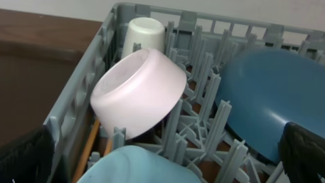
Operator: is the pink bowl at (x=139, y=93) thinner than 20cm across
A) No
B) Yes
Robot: B)
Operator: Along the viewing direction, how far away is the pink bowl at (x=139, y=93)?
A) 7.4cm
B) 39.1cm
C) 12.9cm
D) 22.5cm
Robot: D)
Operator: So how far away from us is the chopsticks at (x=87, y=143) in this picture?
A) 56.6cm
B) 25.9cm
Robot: B)
